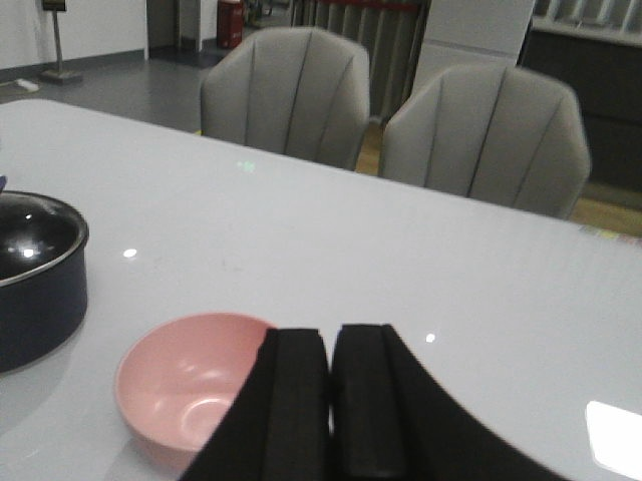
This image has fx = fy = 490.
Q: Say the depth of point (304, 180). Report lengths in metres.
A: about 0.857 metres
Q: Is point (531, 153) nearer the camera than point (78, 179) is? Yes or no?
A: no
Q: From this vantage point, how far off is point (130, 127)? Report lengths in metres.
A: about 0.986 metres
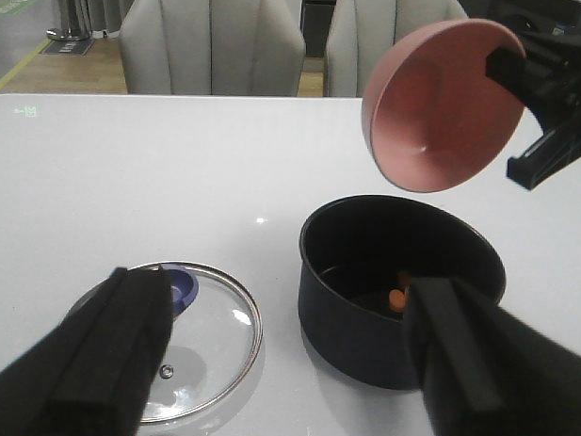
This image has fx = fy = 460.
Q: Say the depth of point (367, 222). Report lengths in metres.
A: about 0.471 metres
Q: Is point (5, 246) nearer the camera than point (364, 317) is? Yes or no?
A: no
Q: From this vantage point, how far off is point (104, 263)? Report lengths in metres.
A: about 0.484 metres
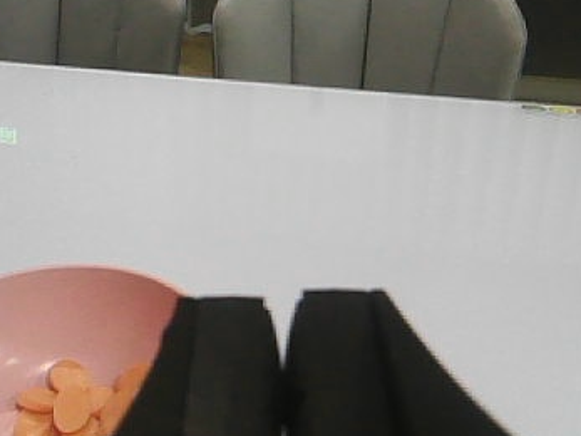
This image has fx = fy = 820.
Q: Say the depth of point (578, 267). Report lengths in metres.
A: about 0.578 metres
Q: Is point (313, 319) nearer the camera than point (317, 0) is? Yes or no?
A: yes
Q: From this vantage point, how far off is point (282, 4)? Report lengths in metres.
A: about 1.286 metres
